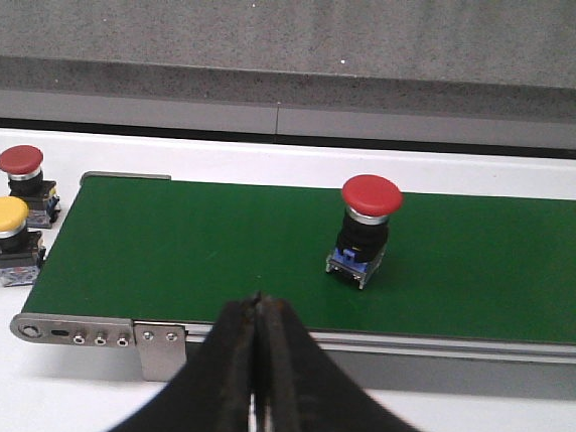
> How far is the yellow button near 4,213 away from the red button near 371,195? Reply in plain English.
Measured point to point, the yellow button near 4,213 and the red button near 371,195 are 27.7 centimeters apart.
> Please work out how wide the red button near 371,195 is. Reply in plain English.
The real-world width of the red button near 371,195 is close to 3.9 centimeters.
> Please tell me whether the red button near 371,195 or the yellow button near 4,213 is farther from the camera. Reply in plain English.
Of the pair the red button near 371,195 and the yellow button near 4,213, the one farther out is the yellow button.
